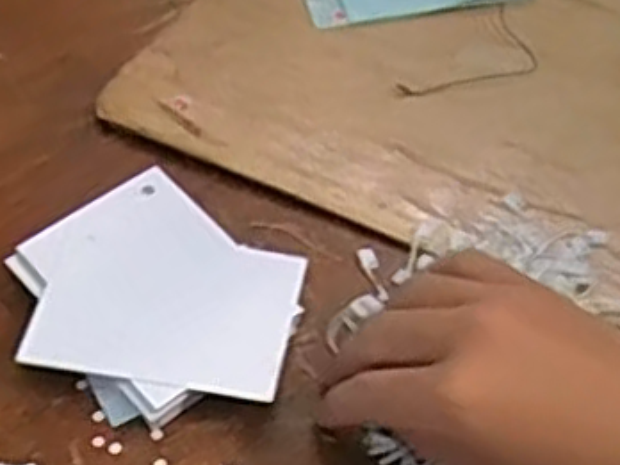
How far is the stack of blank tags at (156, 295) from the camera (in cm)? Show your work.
Opposite edges: (6, 266), (306, 266)
True span ≈ 12.3 cm
Span in the image = 306 - 6 = 300 px
Focal length ≈ 1070 px
Depth = focal length * true span / span in the image = 1070 * 12.3 / 300 = 43.9 cm
